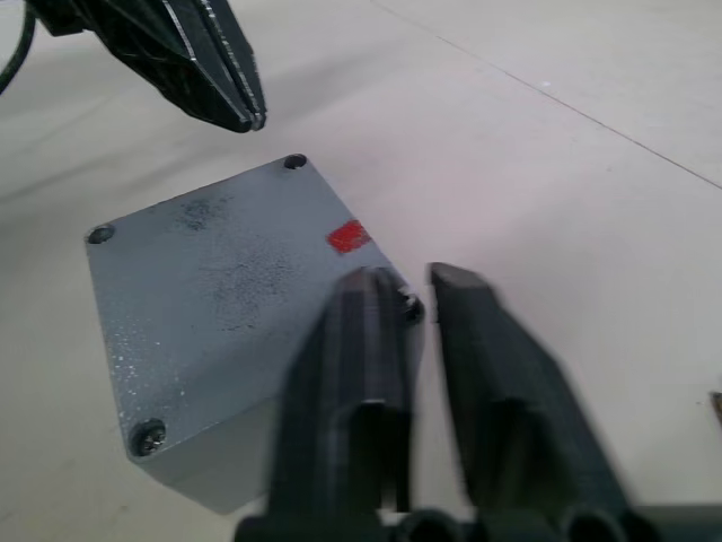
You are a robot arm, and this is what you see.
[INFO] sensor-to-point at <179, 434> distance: 87 millimetres.
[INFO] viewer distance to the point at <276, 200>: 130 millimetres.
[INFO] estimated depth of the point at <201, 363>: 96 millimetres.
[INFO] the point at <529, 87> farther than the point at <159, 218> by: 141 millimetres.
